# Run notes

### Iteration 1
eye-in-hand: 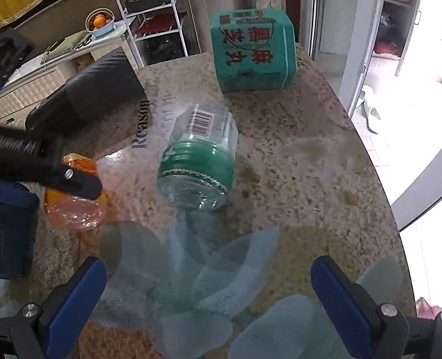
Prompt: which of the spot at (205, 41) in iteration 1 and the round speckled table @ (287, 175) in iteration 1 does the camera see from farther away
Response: the spot at (205, 41) in iteration 1


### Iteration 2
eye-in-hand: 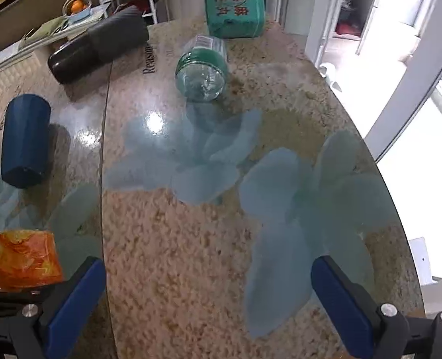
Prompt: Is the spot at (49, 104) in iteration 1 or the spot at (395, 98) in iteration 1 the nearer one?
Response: the spot at (49, 104) in iteration 1

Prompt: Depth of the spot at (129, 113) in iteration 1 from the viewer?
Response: 31.5 cm

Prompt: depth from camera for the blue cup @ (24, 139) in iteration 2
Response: 22.6 cm

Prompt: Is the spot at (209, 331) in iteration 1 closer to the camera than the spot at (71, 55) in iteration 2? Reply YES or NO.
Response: YES

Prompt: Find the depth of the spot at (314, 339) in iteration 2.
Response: 17.6 cm

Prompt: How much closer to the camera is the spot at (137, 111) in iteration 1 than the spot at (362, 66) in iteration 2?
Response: 122.1 cm

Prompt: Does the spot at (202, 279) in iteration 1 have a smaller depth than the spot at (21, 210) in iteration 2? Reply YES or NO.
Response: YES

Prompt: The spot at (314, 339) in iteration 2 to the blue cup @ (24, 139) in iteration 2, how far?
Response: 38.4 cm

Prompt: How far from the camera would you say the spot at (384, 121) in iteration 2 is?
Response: 57.2 cm

